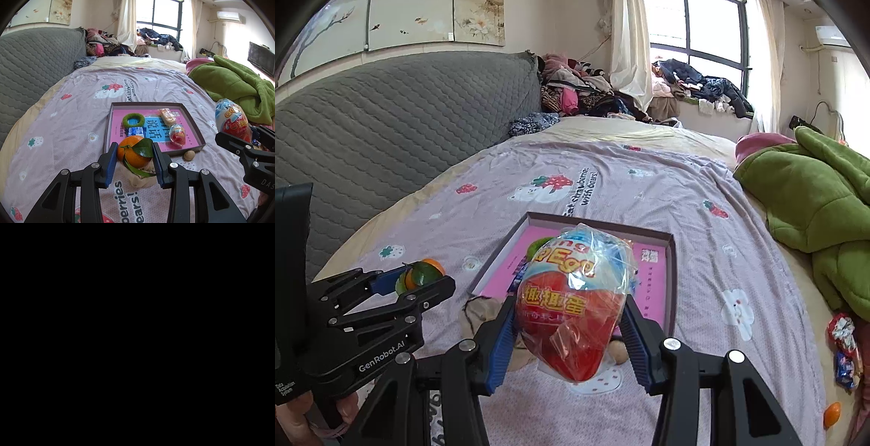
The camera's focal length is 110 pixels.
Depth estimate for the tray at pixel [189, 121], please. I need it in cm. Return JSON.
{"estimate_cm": 37.5}

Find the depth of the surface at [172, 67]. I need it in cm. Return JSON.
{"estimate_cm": 108.7}

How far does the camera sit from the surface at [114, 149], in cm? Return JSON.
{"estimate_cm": 10.4}

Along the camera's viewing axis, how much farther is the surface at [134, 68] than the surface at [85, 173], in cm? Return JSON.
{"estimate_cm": 78.2}

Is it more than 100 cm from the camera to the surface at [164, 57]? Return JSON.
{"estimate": true}

